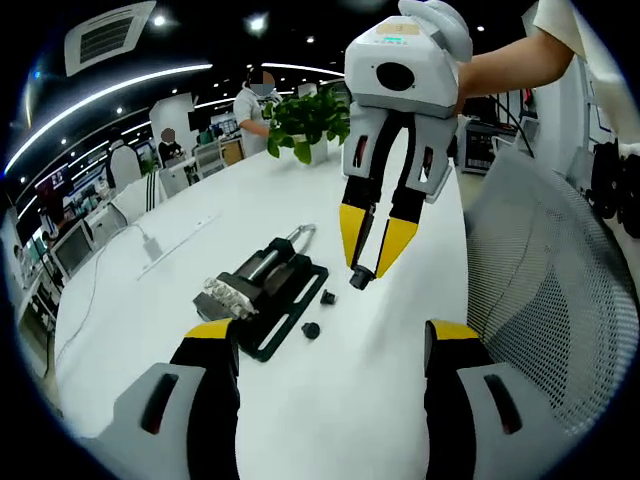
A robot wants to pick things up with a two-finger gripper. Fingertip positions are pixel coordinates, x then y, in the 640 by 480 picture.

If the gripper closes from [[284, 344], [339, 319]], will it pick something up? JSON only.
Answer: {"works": true}

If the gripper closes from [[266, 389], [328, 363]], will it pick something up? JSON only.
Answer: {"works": false, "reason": "misses"}

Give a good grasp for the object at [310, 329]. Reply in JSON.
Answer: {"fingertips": [[287, 334], [336, 328]]}

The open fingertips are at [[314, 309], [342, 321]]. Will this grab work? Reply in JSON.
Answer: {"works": false, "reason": "misses"}

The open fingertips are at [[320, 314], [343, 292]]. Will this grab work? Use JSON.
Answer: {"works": false, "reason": "slips"}

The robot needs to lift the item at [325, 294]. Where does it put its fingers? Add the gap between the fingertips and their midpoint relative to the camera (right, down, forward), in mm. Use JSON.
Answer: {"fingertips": [[317, 294], [341, 306]], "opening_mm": 37, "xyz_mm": [2, 79, 242]}

